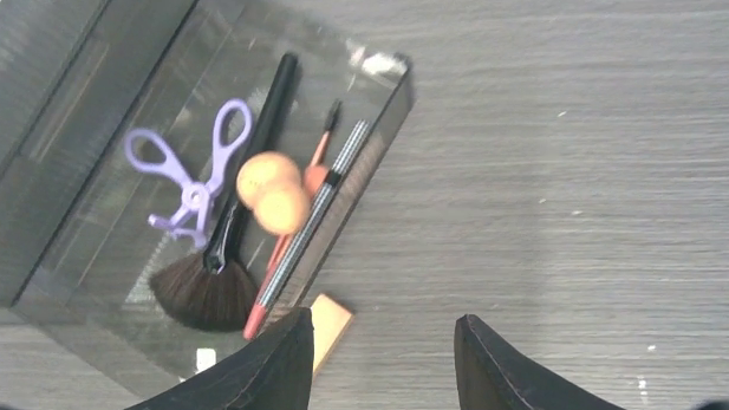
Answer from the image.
Compared with the fingertips, the brush handle at [226, 239] sits off to the side by 10.1 cm left.
Compared with the fingertips, the purple eyelash curler at [201, 193] sits off to the side by 11.6 cm left.
The forward offset of the purple eyelash curler at [201, 193] from the gripper's fingertips along the gripper's pointing direction is 15.8 cm.
